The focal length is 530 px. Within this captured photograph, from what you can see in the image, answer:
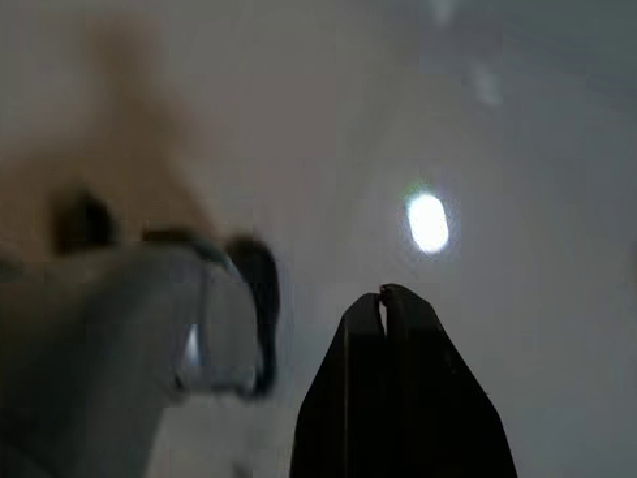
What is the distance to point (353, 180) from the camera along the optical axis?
656mm

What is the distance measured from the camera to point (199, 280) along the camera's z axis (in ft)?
0.970

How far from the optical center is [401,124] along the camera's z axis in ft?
2.108

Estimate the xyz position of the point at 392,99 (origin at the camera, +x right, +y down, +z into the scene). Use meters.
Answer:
(0.091, -0.171, 0.637)

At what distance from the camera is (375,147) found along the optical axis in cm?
65.1

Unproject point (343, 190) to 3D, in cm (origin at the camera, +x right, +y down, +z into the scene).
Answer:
(3.1, -6.1, 65.8)

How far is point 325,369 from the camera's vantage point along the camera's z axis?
82 mm

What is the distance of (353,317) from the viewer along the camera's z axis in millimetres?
90

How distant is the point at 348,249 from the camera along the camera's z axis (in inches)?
26.36

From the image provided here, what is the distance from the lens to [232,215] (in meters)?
0.660

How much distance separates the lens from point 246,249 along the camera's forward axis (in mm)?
664

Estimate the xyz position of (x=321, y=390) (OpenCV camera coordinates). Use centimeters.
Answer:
(0.0, 2.2, 7.8)

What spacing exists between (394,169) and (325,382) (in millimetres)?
594
